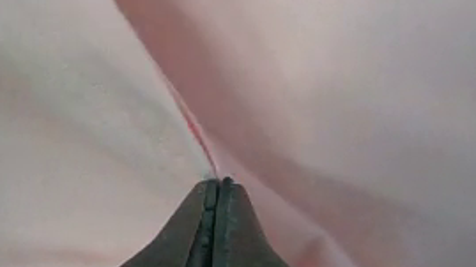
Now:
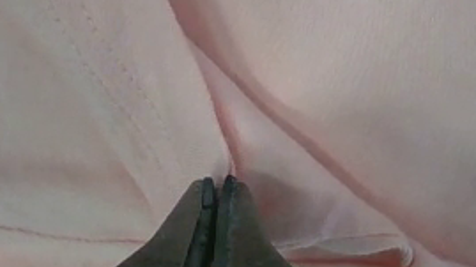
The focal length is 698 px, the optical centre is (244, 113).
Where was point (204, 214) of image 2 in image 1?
on the gripper
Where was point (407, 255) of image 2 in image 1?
out of view
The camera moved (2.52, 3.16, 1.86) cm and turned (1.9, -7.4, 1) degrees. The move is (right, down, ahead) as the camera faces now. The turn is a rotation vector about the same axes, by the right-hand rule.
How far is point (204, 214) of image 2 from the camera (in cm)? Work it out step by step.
Match in image 1: it moves with the camera, so can't triangulate
Depth by eye ≈ 12.3 cm
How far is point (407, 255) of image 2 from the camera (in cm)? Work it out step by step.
Match in image 1: out of view, so can't triangulate
Depth by eye ≈ 15.3 cm
